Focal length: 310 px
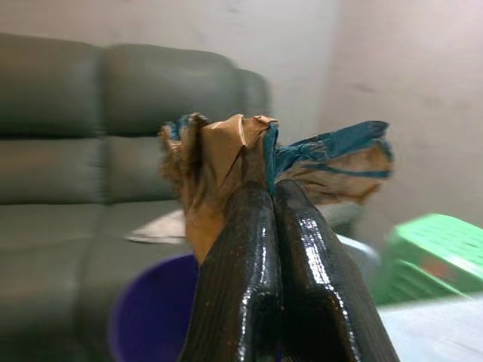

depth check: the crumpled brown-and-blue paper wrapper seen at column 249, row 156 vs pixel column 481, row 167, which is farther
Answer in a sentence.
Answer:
Checking the crumpled brown-and-blue paper wrapper seen at column 249, row 156 against pixel column 481, row 167, the farther from the camera turns out to be pixel column 481, row 167.
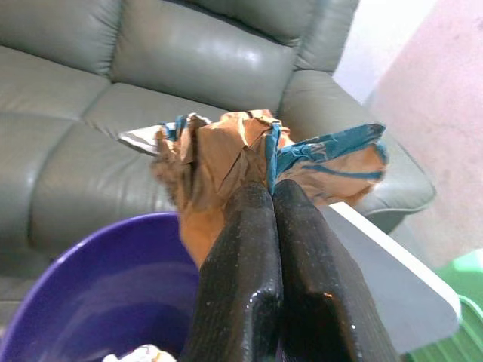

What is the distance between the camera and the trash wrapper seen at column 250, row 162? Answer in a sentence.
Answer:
The distance from the camera to the trash wrapper seen at column 250, row 162 is 109 millimeters.
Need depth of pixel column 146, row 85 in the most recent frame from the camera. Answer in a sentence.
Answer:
By my estimate, pixel column 146, row 85 in the most recent frame is 883 millimeters from the camera.
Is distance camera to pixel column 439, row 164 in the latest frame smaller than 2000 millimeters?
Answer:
Yep.
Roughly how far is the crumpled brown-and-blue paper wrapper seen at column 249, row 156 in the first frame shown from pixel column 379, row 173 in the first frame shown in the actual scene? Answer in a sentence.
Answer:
Between the crumpled brown-and-blue paper wrapper seen at column 249, row 156 in the first frame shown and pixel column 379, row 173 in the first frame shown, the distance is 59 millimeters.
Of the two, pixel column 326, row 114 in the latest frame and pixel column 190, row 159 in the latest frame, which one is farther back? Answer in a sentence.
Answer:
In terms of distance to the camera, between pixel column 326, row 114 in the latest frame and pixel column 190, row 159 in the latest frame the larger belongs to pixel column 326, row 114 in the latest frame.
